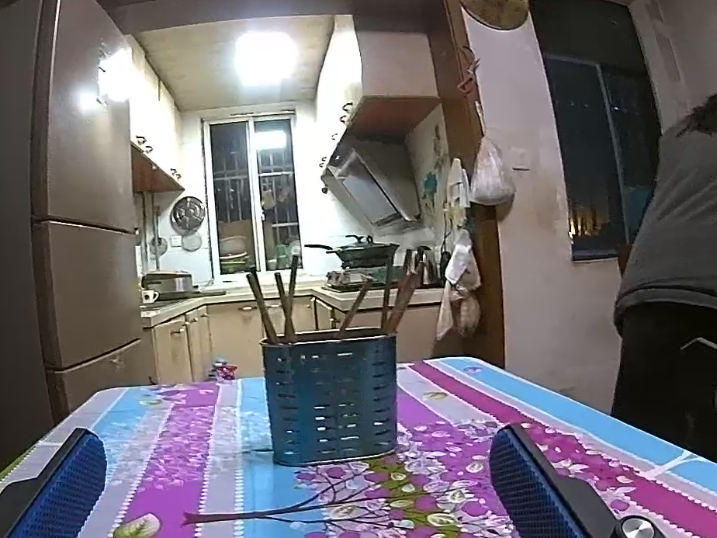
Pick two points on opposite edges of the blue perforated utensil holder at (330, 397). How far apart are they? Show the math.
Actual span ~ 14.7 cm
Edge pixels: (266, 403), (396, 391)
Apparent span = sqrt((396 - 266)**2 + (403 - 391)**2) = 131 px
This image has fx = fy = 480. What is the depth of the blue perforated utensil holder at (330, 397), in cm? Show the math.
Depth = focal length * actual span / apparent span = 480 * 14.7 / 131 = 53.9 cm
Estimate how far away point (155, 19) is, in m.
1.790
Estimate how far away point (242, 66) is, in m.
3.032
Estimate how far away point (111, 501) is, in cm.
43.3
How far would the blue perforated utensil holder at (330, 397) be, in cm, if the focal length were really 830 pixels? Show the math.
Depth = focal length * actual span / apparent span = 830 * 14.7 / 131 = 93.1 cm
